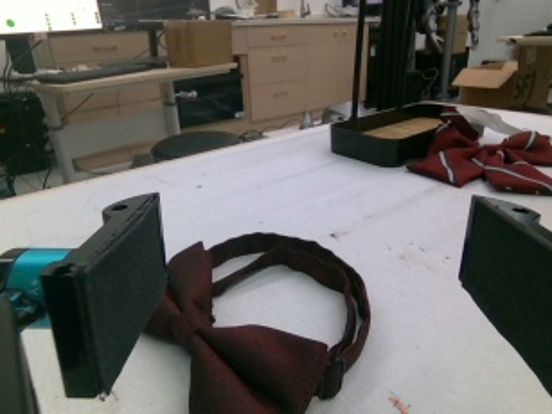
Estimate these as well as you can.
The longest visible dimension of the cardboard box at <200, 40> is 0.3m.
